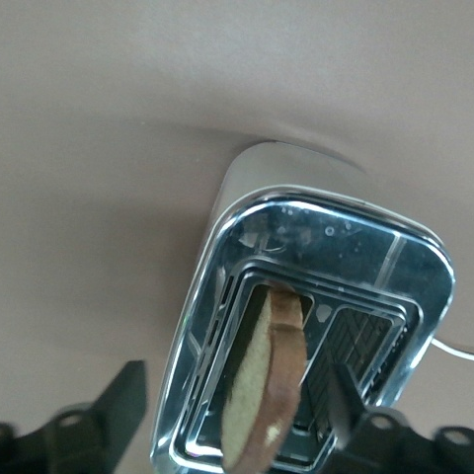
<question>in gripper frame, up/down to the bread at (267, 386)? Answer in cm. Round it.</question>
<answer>The bread at (267, 386) is 1 centimeter down.</answer>
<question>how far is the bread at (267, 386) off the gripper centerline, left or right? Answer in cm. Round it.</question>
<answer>1 centimeter right.</answer>
